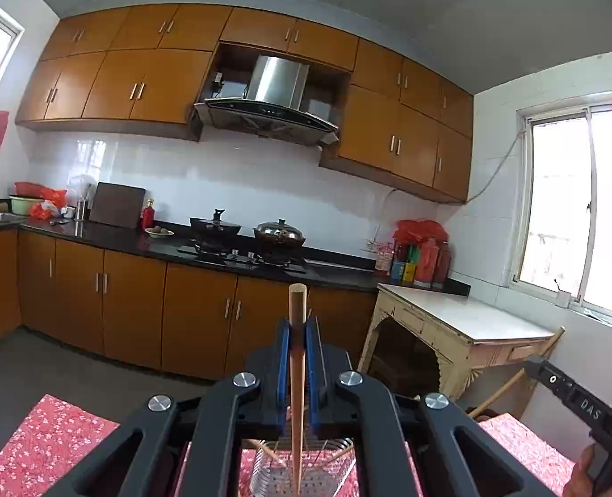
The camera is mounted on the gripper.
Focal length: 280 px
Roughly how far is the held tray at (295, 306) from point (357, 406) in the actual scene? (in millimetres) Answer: not in this picture
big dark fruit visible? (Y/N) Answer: N
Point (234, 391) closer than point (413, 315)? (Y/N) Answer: Y
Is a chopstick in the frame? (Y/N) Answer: Y
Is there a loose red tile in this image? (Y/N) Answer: N
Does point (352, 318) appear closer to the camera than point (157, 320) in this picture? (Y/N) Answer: N
